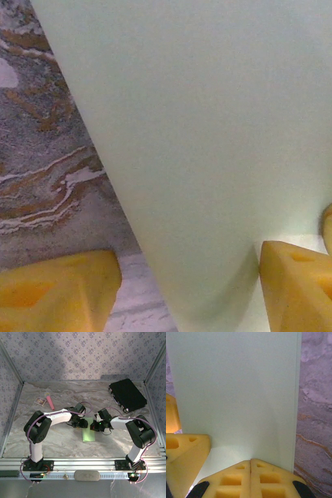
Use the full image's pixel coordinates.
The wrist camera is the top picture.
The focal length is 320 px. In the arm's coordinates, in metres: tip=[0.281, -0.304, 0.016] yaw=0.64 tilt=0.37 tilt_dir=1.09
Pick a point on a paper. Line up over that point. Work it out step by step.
Paper: at (220, 91)
Spot straight below the gripper: (178, 255)
Offset right in the image ≈ 0.011 m
Offset up in the image ≈ 0.049 m
Image right, in the arm's axes = (cos(yaw), sin(yaw)) = (cos(0.64), sin(0.64)) = (0.802, 0.597)
Image up, in the arm's axes = (-sin(yaw), cos(yaw)) = (-0.597, 0.802)
Move = offset right × image right + offset up × image up = 0.011 × (0.802, 0.597) + 0.049 × (-0.597, 0.802) = (-0.020, 0.046) m
Goal = tip + move = (0.281, -0.304) + (-0.020, 0.046) = (0.261, -0.258) m
Distance to move = √((-0.020)² + 0.046²) = 0.050 m
Lined up already (within 0.02 m)? 0.050 ≥ 0.02, so no
